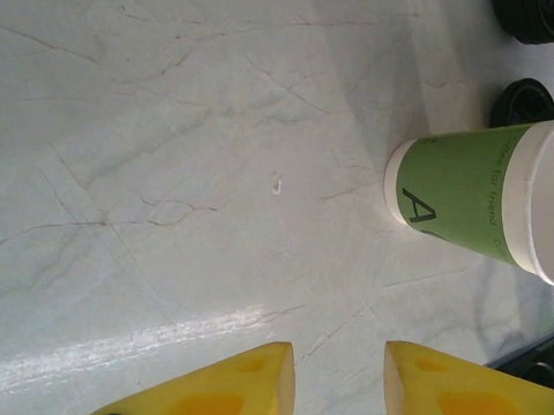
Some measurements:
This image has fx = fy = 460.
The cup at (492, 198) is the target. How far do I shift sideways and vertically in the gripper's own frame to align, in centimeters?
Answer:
Aligning the claw with the cup at (492, 198) in the end effector's frame takes 8.1 cm right and 3.2 cm down.
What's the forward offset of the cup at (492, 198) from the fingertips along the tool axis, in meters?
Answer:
Moving straight along its axis, the tool tip reaches the level of the cup at (492, 198) after 0.141 m.
